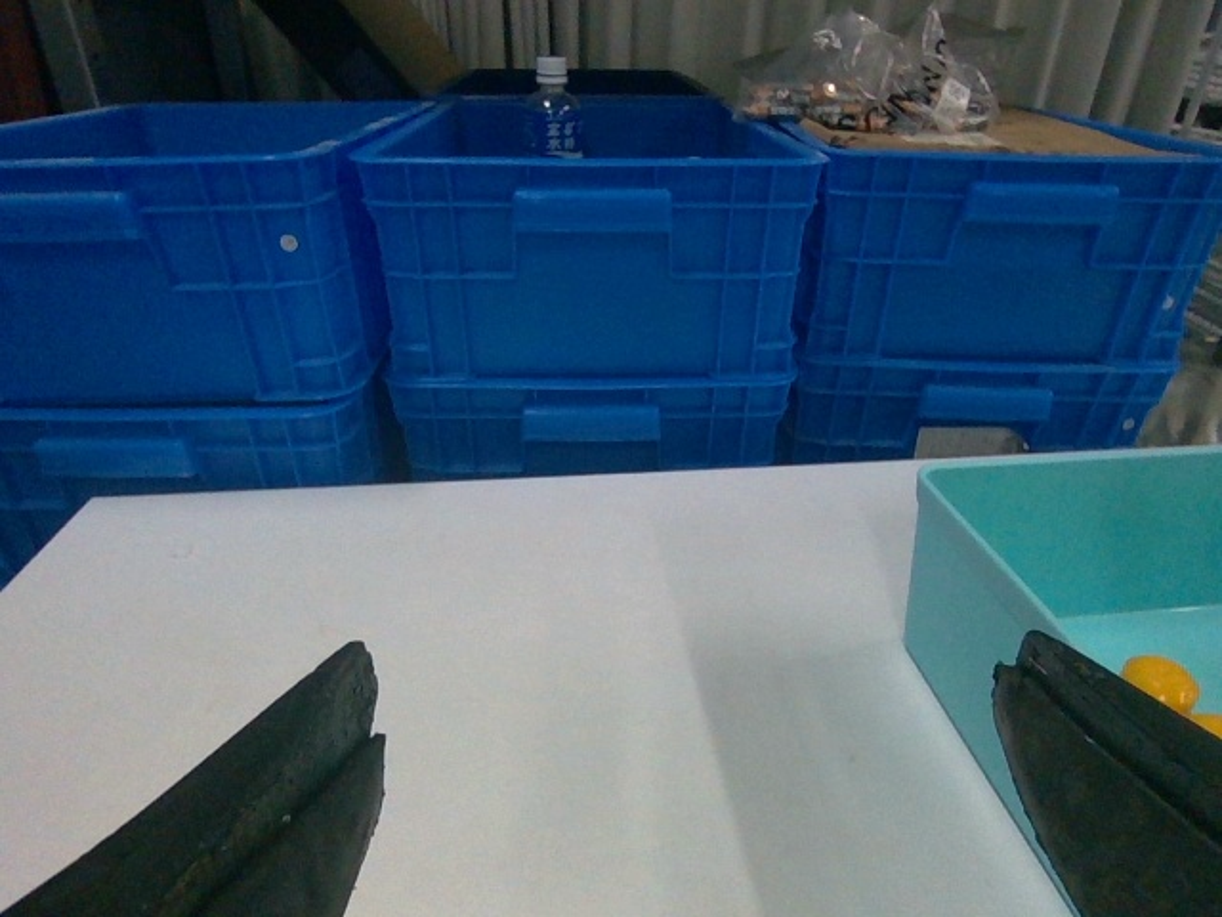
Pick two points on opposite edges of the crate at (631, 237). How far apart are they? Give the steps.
Actual size ≈ 28.6 cm
Endpoints: (380, 240), (800, 235)
Size in the image = √((800 - 380)² + (240 - 235)²) = 420 px
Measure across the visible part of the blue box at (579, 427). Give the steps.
Actual size ≈ 28.8 cm
Endpoints: (404, 429), (776, 425)
Size in the image = √((776 - 404)² + (429 - 425)²) = 372 px
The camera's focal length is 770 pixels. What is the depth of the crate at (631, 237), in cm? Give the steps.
Depth = focal length × actual size / size in the image = 770 × 28.6 / 420 = 52.4 cm
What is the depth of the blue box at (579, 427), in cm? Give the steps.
Depth = focal length × actual size / size in the image = 770 × 28.8 / 372 = 59.6 cm
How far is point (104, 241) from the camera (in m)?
0.464
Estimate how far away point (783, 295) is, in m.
0.556
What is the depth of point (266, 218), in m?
0.465
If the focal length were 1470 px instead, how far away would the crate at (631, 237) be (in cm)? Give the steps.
Depth = focal length × actual size / size in the image = 1470 × 28.6 / 420 = 100.1 cm
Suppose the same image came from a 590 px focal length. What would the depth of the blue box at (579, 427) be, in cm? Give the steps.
Depth = focal length × actual size / size in the image = 590 × 28.8 / 372 = 45.7 cm
